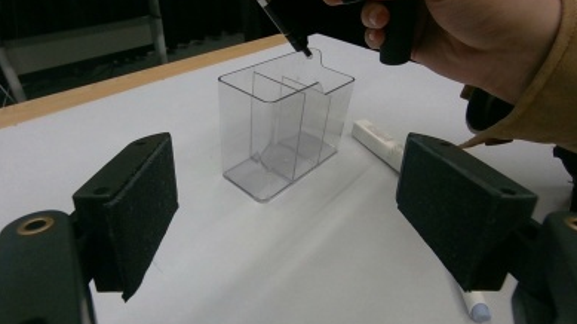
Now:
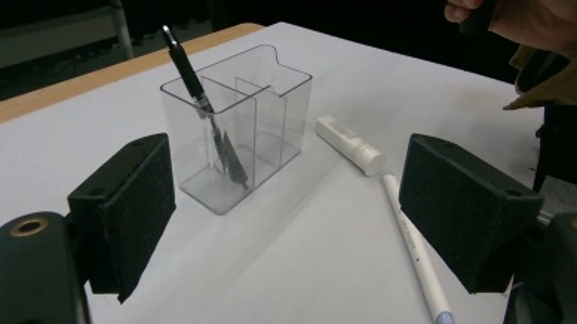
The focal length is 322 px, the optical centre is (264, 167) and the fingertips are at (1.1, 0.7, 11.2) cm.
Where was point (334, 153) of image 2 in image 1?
[369, 155]
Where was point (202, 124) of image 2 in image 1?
[254, 113]
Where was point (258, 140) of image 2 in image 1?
[300, 136]
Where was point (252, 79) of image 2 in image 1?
[297, 78]
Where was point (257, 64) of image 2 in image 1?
[302, 66]
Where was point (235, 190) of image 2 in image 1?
[276, 181]
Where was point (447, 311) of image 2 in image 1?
[482, 303]
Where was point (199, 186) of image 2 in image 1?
[242, 175]
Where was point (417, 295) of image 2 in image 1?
[452, 286]
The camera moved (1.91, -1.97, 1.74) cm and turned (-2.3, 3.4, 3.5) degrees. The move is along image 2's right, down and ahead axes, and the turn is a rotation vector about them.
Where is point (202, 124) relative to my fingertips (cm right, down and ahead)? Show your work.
Match in image 1: (254, 113)
Lens distortion: small
With the camera's turn undone = (254, 113) rotated by (2.3, -3.4, -3.5) degrees = (231, 101)
Parallax in x = 231 - 202 = 29 px
Pixels from centre = 231 - 264 = -33 px
Depth = (focal length · move right - pixels from centre · move ahead) / parallax = (322 · 1.91 - (-33) · 1.74) / 29 = (615.02 - (-57.42)) / 29 = 672.44 / 29 = 23.2 cm
Right of the camera = (x - centre x) · depth / focal length = (202 - 264) · 23.2 / 322 = -4.5 cm
Down from the camera = (y - centre y) · depth / focal length = (124 - 167) · 23.2 / 322 = -3.1 cm
Offset = (right, down, depth) - fingertips = (-4.5, -3.1, 23.2) - (1.1, 0.7, 11.2) = (-5.6, -3.8, 12.0) cm
Would the fingertips close on that exact spot? no
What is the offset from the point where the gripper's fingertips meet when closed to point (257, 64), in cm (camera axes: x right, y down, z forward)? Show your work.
Match in image 1: (302, 66)
Lens distortion: small
With the camera's turn undone = (302, 66) rotated by (2.3, -3.4, -3.5) degrees = (276, 51)
Parallax in x = 276 - 257 = 19 px
Pixels from centre = 276 - 264 = 12 px
Depth = (focal length · move right - pixels from centre · move ahead) / parallax = (322 · 1.91 - 12 · 1.74) / 19 = (615.02 - 20.88) / 19 = 594.14 / 19 = 31.3 cm
Right of the camera = (x - centre x) · depth / focal length = (257 - 264) · 31.3 / 322 = -0.7 cm
Down from the camera = (y - centre y) · depth / focal length = (64 - 167) · 31.3 / 322 = -10.0 cm
Offset = (right, down, depth) - fingertips = (-0.7, -10.0, 31.3) - (1.1, 0.7, 11.2) = (-1.8, -10.7, 20.1) cm
Would the fingertips close on that exact spot? no
